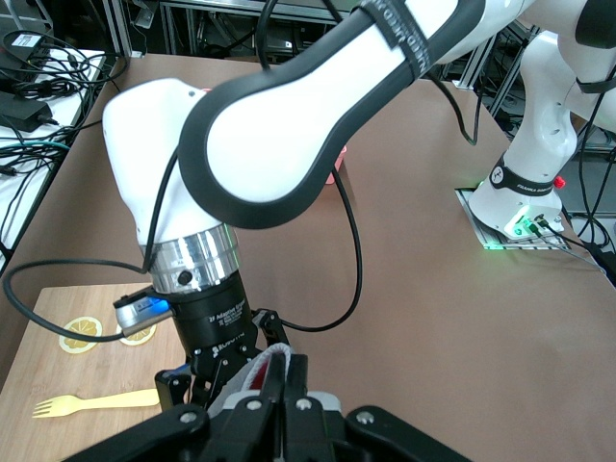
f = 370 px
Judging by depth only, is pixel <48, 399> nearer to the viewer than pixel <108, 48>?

Yep.

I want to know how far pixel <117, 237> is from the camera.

Maybe 28.5in.

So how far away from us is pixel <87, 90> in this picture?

Approximately 41.0in.

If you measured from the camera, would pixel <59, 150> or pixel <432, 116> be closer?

Pixel <59, 150> is nearer the lens.

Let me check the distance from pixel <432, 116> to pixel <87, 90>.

Best guess: 41.2in.

